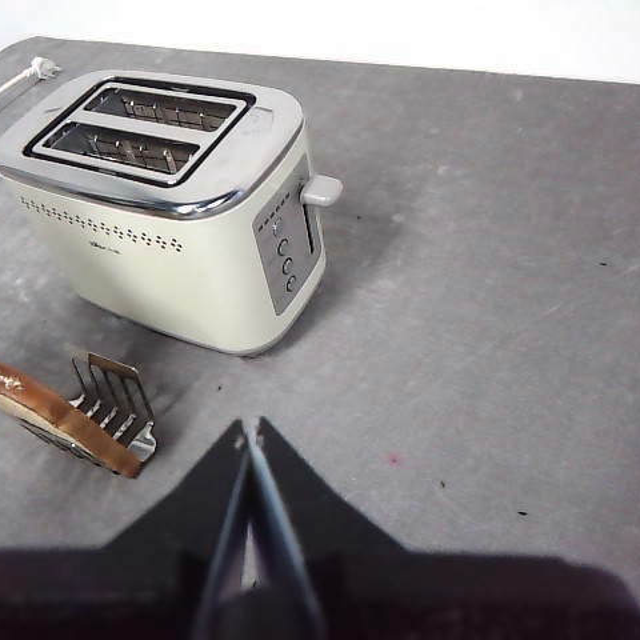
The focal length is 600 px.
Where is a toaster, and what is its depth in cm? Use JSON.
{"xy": [174, 194], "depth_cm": 40.2}
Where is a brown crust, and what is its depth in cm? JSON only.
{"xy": [2, 379], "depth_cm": 36.4}
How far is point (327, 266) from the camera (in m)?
0.579
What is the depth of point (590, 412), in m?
0.433
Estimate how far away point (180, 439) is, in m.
0.489
